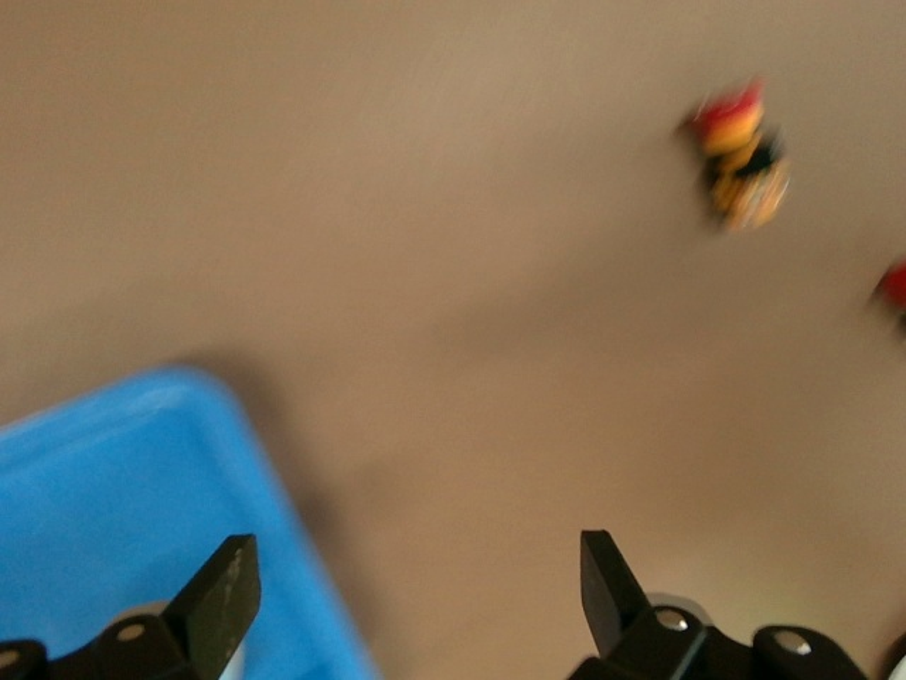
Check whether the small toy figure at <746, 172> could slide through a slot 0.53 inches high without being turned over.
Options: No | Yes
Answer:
No
